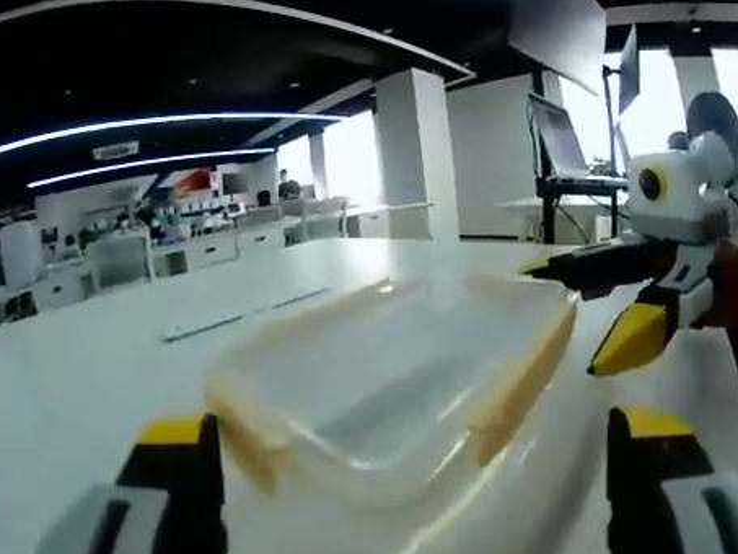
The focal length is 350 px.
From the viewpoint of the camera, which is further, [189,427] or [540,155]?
[540,155]

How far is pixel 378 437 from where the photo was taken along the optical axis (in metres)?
0.205

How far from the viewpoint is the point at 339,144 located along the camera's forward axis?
5.734 meters

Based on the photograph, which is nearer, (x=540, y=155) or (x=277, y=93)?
(x=540, y=155)

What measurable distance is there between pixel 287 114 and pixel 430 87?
2568 mm

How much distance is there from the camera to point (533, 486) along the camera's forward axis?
0.458 feet

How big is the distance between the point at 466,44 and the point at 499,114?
3.740 feet

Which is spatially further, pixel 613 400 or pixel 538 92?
pixel 538 92

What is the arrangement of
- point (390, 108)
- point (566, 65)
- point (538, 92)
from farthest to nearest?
point (390, 108) > point (538, 92) > point (566, 65)

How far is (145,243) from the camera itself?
180.8 centimetres

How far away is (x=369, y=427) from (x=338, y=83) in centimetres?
532.2

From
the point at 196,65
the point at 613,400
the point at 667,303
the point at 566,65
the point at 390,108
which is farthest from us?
the point at 390,108

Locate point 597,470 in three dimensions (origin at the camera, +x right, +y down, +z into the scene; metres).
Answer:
(0.118, 0.108, 0.133)

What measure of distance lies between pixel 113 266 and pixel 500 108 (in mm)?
4884

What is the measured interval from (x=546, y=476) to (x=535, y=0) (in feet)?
3.114

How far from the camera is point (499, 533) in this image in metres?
0.117

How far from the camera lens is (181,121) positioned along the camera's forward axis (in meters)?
4.762

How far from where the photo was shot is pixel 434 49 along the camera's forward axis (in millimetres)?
3796

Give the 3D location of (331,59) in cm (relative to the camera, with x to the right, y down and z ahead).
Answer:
(-56.1, -278.7, 379.6)

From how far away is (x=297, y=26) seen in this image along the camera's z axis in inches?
114.09

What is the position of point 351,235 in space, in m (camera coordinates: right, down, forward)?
(-0.170, -0.385, 3.193)

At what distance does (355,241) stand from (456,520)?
39.76 inches

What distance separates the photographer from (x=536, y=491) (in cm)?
13.6
